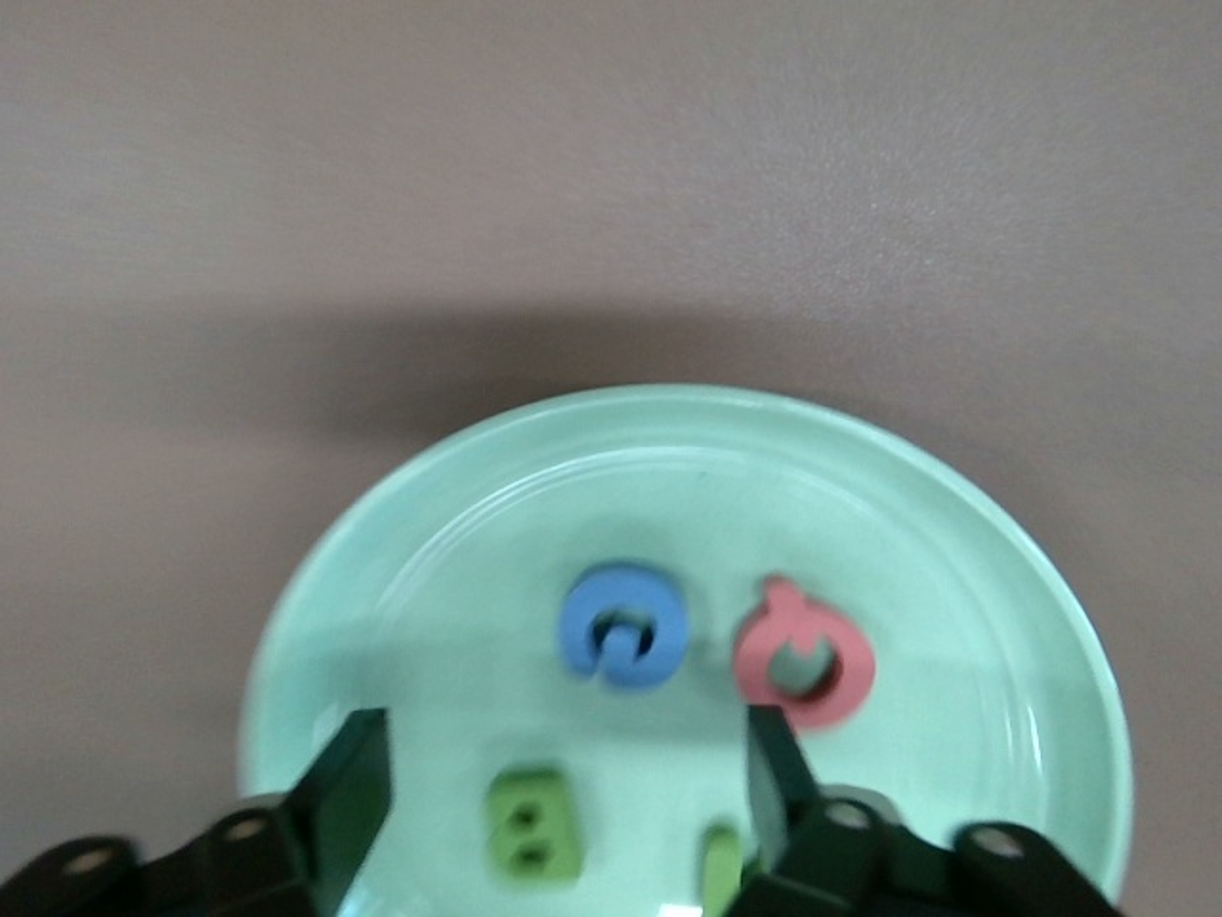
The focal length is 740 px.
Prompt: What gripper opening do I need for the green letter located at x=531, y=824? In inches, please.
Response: 0.9 inches

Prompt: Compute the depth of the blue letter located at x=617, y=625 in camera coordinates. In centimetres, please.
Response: 18.0 centimetres

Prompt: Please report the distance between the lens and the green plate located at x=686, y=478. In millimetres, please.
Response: 170 millimetres

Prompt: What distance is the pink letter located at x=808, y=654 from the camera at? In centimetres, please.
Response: 17.7 centimetres

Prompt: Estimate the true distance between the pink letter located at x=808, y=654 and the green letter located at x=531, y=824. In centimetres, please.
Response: 8.3 centimetres

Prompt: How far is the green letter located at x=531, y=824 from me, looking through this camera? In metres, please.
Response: 0.189 metres

